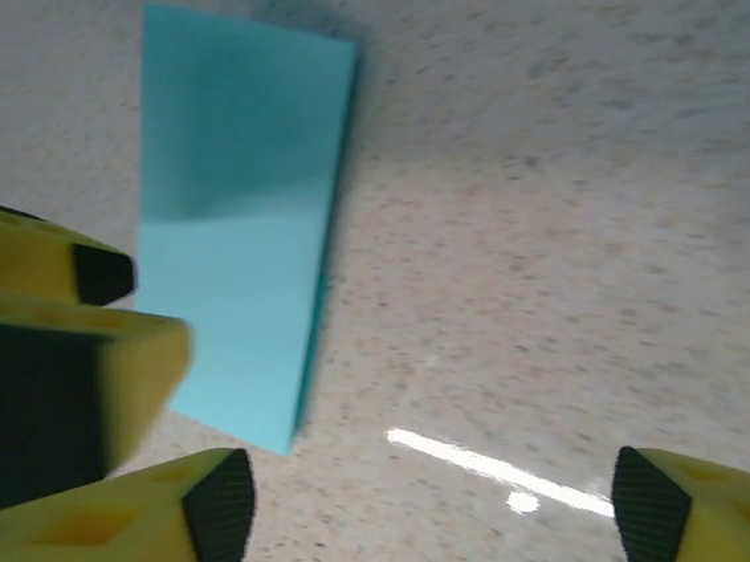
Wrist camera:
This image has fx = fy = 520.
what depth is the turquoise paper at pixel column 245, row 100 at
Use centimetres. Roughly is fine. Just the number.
23
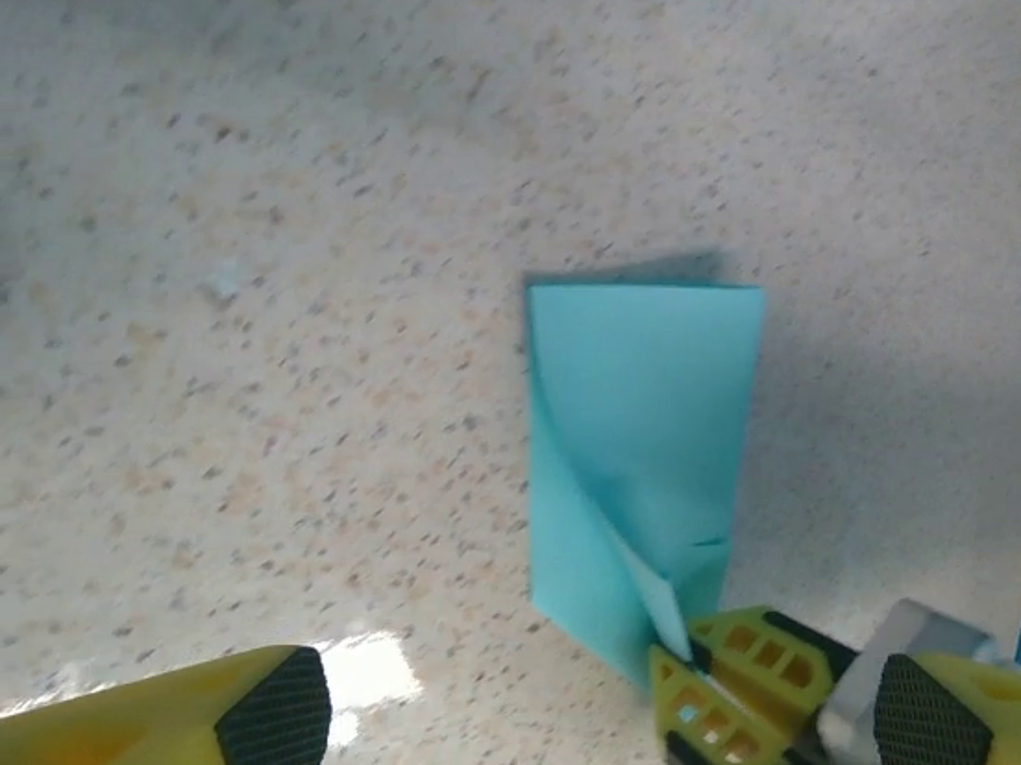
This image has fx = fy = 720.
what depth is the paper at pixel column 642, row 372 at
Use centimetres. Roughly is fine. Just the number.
24
